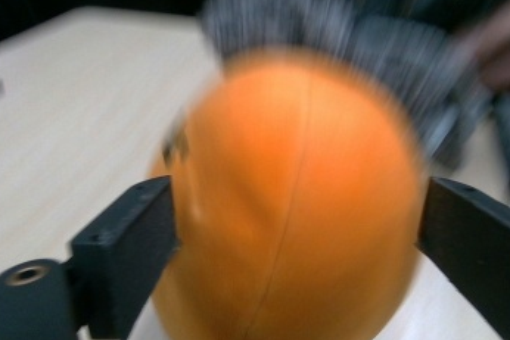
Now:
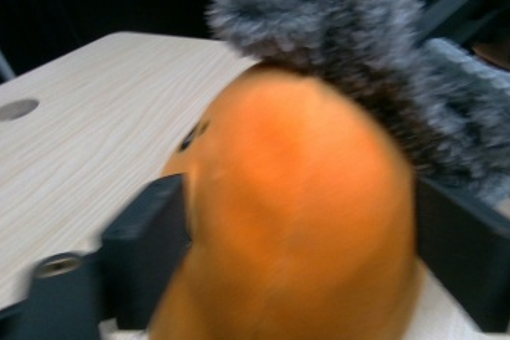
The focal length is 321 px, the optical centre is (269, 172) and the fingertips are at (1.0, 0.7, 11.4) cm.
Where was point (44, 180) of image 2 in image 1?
[18, 164]
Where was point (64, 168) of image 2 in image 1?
[38, 152]
